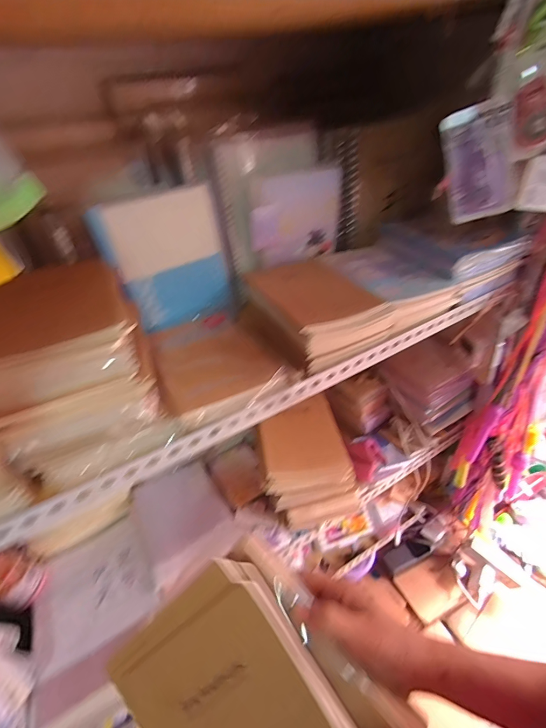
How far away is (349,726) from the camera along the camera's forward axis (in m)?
0.27

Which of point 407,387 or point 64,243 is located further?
point 407,387

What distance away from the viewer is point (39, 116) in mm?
588

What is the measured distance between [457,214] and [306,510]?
543 mm

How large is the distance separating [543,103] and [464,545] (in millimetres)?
970

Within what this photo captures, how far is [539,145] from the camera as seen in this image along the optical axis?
1.420ft

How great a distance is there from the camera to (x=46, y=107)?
0.59 m

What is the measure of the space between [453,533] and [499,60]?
1033 mm

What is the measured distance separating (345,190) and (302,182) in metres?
0.10

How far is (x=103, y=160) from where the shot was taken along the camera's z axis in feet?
1.82

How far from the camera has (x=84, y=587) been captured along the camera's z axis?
607mm

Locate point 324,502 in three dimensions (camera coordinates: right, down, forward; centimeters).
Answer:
(9.5, 25.6, 67.8)

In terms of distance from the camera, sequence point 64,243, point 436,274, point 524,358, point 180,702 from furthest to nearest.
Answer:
point 524,358
point 436,274
point 64,243
point 180,702

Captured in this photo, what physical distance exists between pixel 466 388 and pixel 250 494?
0.53 metres

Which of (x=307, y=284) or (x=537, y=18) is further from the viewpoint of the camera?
(x=307, y=284)

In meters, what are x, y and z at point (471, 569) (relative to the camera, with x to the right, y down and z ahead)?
(0.519, 0.538, 0.957)

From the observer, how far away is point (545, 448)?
1316 mm

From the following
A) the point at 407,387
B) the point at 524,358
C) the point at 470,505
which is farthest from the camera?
the point at 470,505

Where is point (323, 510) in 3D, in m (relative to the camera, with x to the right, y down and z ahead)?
(0.094, 0.275, 0.685)

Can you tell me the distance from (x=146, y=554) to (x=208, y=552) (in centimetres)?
10.8

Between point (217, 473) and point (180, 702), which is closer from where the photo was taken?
point (180, 702)

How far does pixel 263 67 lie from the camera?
702mm

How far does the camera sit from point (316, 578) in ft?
1.13
